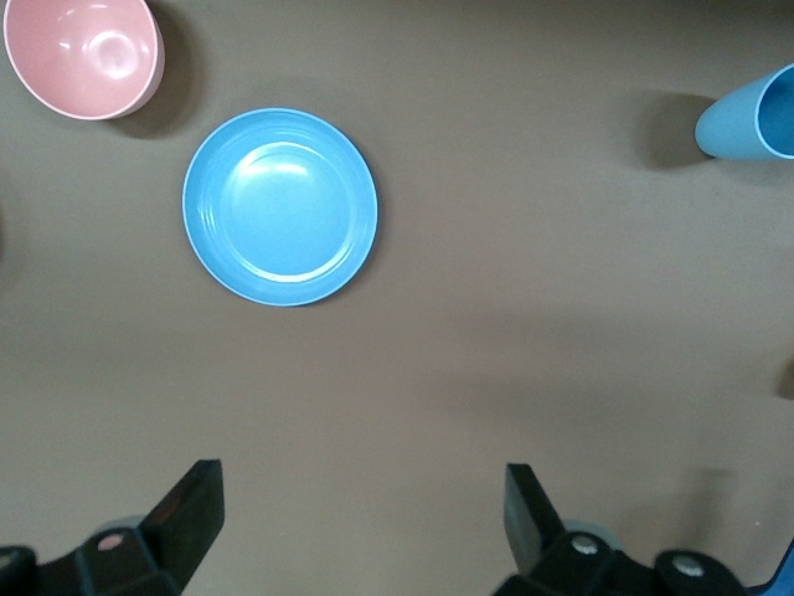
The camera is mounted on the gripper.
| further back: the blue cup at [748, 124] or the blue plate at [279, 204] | blue plate |
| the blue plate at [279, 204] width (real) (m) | 0.199 |
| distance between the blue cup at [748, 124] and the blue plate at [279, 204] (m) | 0.442 |
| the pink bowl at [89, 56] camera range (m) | 0.469 |
